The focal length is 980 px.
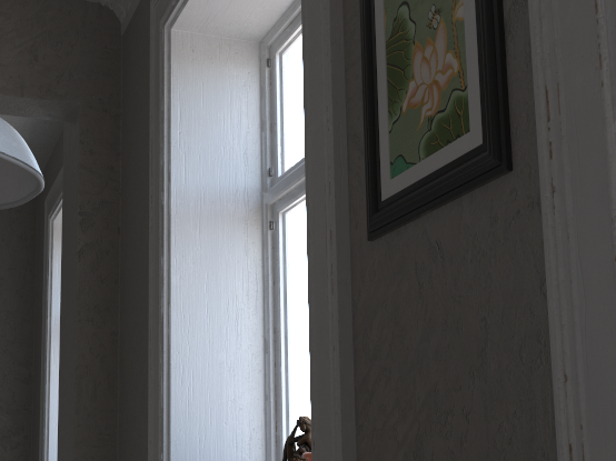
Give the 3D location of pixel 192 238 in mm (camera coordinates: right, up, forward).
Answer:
(-433, -30, 3711)

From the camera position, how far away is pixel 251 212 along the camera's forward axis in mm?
3829

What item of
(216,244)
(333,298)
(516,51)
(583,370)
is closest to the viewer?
(583,370)

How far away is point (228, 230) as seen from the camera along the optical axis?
3.77 meters

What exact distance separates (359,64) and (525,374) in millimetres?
928

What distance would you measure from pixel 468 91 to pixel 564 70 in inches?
11.8

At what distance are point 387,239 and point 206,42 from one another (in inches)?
83.2

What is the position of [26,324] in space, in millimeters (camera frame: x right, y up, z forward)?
(-2091, -701, 7250)

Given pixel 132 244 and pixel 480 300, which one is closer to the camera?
pixel 480 300

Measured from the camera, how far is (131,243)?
14.2ft

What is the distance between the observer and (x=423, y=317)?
187 centimetres

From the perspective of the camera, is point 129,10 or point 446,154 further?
point 129,10

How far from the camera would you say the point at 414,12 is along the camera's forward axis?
1.98 m

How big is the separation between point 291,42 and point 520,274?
244cm

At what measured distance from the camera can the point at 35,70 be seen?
4.58 m

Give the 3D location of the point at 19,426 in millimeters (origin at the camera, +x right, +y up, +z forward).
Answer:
(-2100, -1422, 7058)

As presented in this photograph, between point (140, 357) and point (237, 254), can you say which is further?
point (140, 357)

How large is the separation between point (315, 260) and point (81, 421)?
7.71 ft

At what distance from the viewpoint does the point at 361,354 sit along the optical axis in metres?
2.10

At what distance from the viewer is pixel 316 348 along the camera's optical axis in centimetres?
226

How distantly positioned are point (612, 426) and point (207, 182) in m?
2.64

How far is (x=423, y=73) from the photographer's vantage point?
6.33 feet

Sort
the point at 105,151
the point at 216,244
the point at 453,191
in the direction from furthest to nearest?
1. the point at 105,151
2. the point at 216,244
3. the point at 453,191
